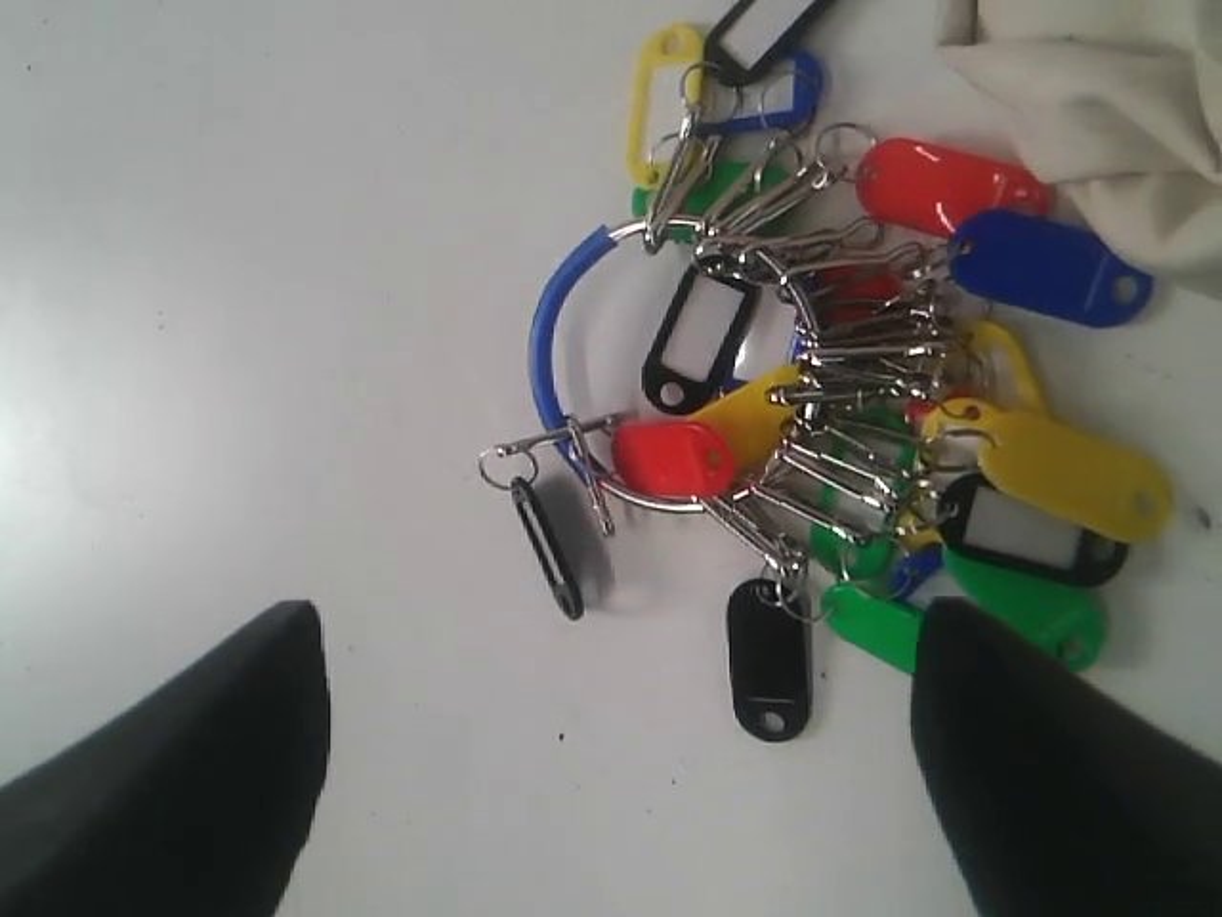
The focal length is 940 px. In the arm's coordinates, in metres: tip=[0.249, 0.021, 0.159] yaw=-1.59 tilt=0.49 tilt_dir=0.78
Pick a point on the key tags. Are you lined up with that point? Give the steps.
Key tags: pixel (841, 423)
Spot straight below the gripper: (803, 522)
Error right in the image ≈ 0.009 m
Error up in the image ≈ 0.027 m
Image right, in the arm's axes = (cos(yaw), sin(yaw)) = (cos(-1.59), sin(-1.59)) = (-0.019, -1.000)
Image up, in the arm's axes = (-sin(yaw), cos(yaw)) = (1.000, -0.019)
Move = error right × image right + error up × image up = 0.009 × (-0.019, -1.000) + 0.027 × (1.000, -0.019) = (0.027, -0.010) m
Goal = tip + move = (0.249, 0.021) + (0.027, -0.010) = (0.276, 0.011) m
Distance to move = √(0.027² + (-0.010)²) = 0.029 m
Lined up (within 0.02 m)? 0.029 ≥ 0.02, so no
